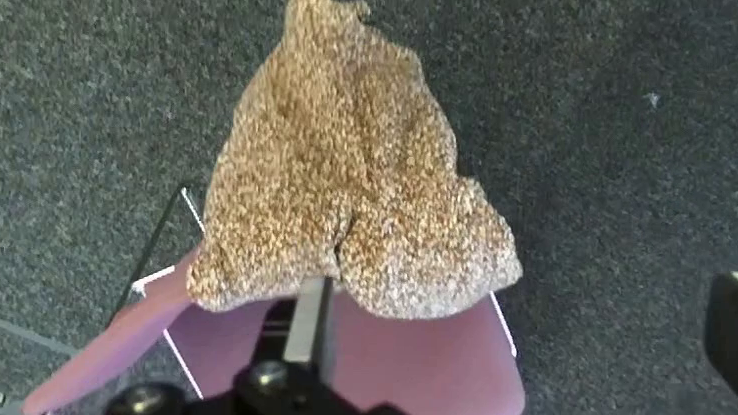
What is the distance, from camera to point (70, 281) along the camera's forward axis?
4.540 ft

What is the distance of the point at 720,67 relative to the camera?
1.302 m

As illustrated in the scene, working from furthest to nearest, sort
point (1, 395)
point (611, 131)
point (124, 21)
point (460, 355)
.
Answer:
point (1, 395), point (611, 131), point (124, 21), point (460, 355)

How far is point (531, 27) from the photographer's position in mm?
1265

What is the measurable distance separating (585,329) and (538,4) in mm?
694

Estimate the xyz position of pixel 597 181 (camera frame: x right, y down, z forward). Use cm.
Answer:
(45.9, -5.2, 136.6)

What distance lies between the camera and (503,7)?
125.1 centimetres

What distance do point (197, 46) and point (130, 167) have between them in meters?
0.267

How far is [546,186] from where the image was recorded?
1366 mm

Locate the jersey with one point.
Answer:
(353,175)

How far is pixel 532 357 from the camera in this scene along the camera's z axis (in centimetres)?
149.1

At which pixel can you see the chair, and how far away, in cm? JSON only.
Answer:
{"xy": [428, 365], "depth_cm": 96.1}

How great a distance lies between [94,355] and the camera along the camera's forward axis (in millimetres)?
587

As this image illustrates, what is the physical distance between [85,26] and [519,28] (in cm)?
78.2

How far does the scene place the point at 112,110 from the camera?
1279mm

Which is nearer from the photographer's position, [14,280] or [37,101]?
[37,101]

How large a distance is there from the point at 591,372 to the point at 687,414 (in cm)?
26.7

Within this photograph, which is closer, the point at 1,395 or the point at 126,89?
the point at 126,89

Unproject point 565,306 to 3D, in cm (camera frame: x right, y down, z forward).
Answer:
(42.1, 21.2, 145.4)
